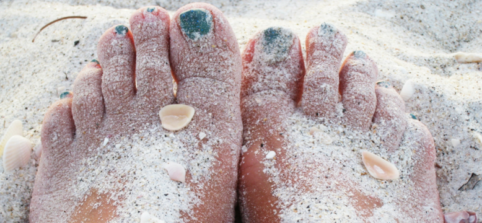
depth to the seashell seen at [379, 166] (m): 0.16
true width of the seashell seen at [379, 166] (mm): 7
